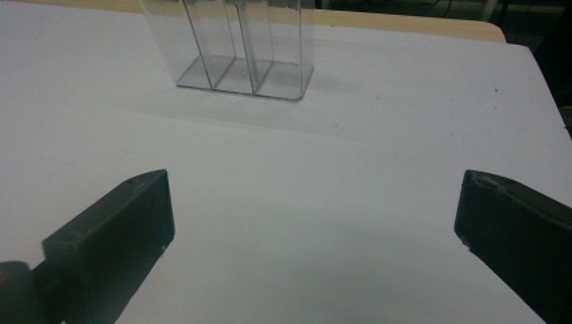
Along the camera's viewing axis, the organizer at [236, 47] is 22.8 cm out.
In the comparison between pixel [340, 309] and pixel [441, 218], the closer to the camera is pixel [340, 309].
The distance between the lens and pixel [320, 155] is 21.5 cm.
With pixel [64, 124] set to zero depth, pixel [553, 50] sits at 61.1 cm.
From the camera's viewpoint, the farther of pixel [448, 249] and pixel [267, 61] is pixel [267, 61].
